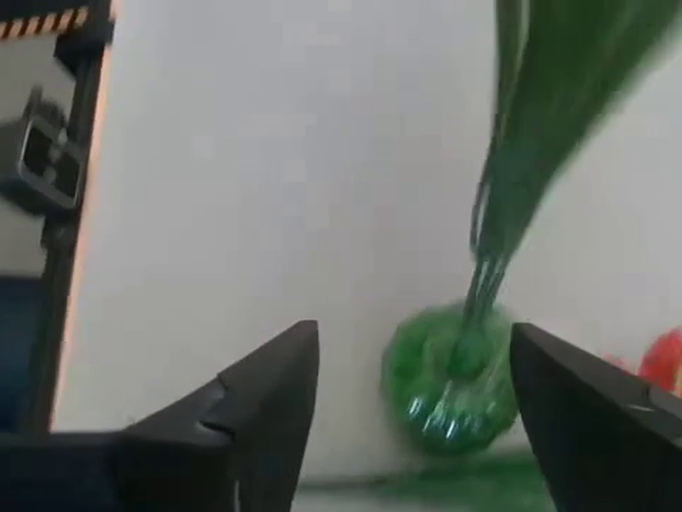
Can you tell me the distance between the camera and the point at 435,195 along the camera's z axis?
0.911ft

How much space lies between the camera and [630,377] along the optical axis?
0.072 meters

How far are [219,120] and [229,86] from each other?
3.2cm

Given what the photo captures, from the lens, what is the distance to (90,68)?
0.382 m

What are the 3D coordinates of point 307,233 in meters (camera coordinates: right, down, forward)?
(-0.020, -0.013, 0.279)

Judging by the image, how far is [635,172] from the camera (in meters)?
0.263

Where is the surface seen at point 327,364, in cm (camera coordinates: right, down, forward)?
(-0.7, 5.7, 24.3)

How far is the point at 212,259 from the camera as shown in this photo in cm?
28.2

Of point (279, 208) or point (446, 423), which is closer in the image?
point (446, 423)

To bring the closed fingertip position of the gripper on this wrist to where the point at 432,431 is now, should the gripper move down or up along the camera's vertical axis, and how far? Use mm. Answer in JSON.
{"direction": "down", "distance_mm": 53}

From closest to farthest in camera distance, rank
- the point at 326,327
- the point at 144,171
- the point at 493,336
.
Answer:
the point at 493,336 < the point at 326,327 < the point at 144,171

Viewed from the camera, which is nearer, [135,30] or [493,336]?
[493,336]

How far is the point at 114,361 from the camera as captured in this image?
0.865ft

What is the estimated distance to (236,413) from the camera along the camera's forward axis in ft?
0.207

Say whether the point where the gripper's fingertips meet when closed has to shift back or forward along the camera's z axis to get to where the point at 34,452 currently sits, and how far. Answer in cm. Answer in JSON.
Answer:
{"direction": "back", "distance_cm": 7.2}

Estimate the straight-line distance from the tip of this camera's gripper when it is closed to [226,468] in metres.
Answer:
0.062

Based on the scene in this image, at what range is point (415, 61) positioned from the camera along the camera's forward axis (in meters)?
0.327

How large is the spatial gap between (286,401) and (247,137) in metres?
0.271

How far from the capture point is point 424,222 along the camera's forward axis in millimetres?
271

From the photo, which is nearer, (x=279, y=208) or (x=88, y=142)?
(x=279, y=208)

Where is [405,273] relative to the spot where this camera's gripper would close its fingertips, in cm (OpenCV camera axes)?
(1.8, -0.9, 15.0)

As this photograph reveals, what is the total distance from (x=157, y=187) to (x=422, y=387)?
22.4 centimetres

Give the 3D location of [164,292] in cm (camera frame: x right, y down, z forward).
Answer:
(-10.4, 2.1, 27.8)

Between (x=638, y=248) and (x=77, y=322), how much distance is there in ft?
1.064

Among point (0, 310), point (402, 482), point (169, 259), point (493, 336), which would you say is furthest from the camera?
point (0, 310)

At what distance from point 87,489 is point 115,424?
0.243 meters

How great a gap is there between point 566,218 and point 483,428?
139 millimetres
